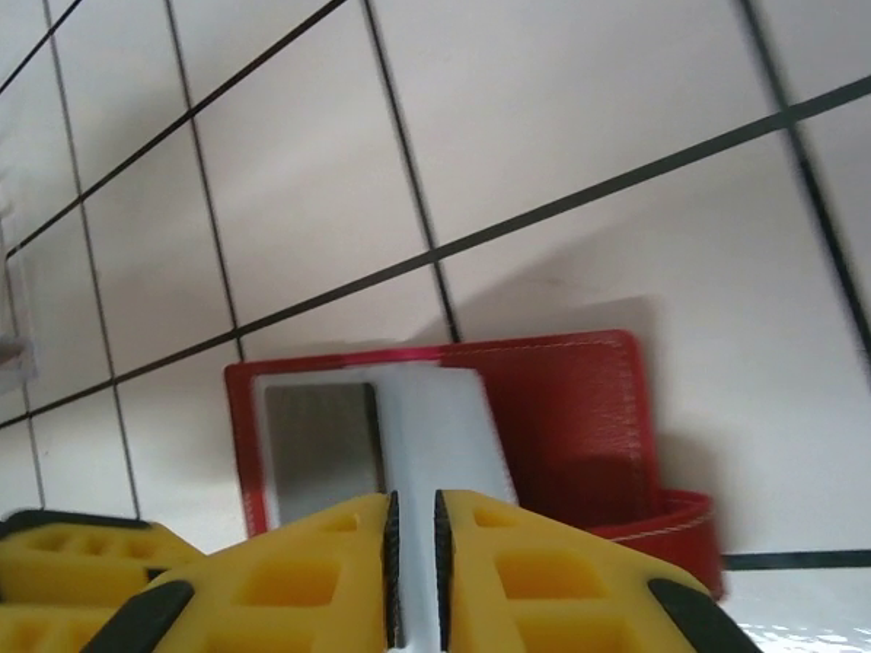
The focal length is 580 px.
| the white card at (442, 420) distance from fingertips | 8.2cm |
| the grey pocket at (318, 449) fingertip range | 11.2cm |
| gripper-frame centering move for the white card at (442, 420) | right 0.9cm; down 3.6cm |
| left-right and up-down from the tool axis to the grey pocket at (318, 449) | left 3.2cm; down 6.0cm |
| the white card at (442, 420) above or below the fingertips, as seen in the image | above |
